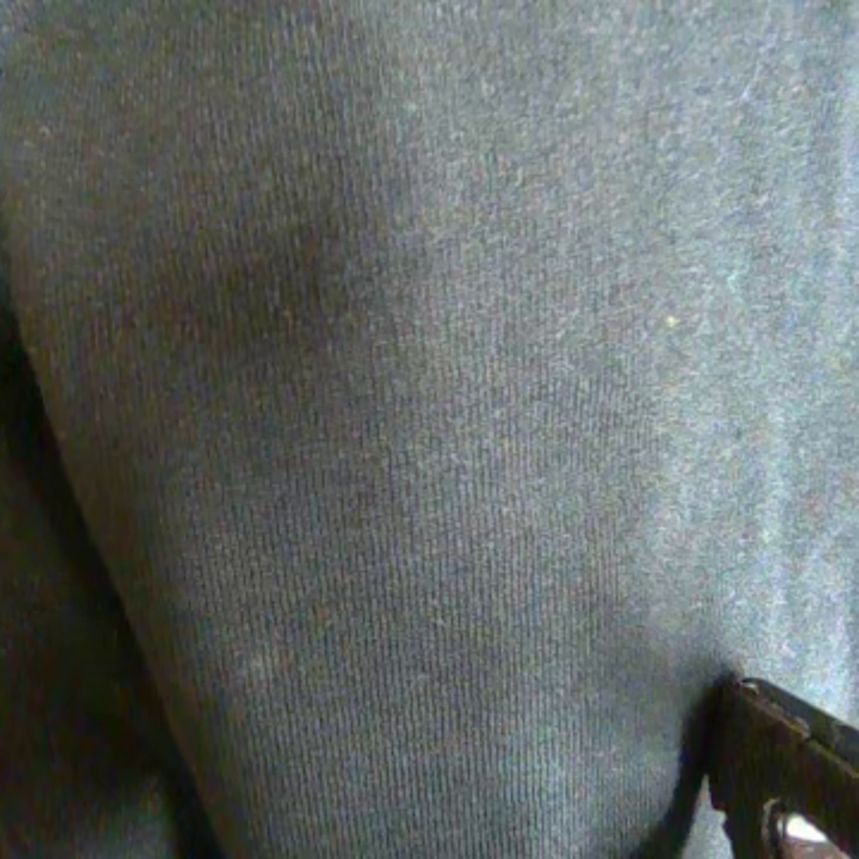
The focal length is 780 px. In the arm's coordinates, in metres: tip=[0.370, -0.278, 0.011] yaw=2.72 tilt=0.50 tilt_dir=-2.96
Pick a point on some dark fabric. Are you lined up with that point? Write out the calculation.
Dark fabric: pixel (483, 335)
Spot straight below the gripper: (342, 705)
Gap right in the picture ≈ 0.002 m
Gap up in the picture ≈ 0.046 m
Picture right, in the arm's axes = (cos(yaw), sin(yaw)) = (cos(2.72), sin(2.72)) = (-0.912, 0.409)
Picture up, in the arm's axes = (-sin(yaw), cos(yaw)) = (-0.409, -0.912)
Move = gap right × picture right + gap up × picture up = 0.002 × (-0.912, 0.409) + 0.046 × (-0.409, -0.912) = (-0.021, -0.041) m
New position = tip + move = (0.370, -0.278) + (-0.021, -0.041) = (0.349, -0.319) m
Distance to move = √((-0.021)² + (-0.041)²) = 0.046 m
Lined up (within 0.02 m)? 0.046 ≥ 0.02, so no
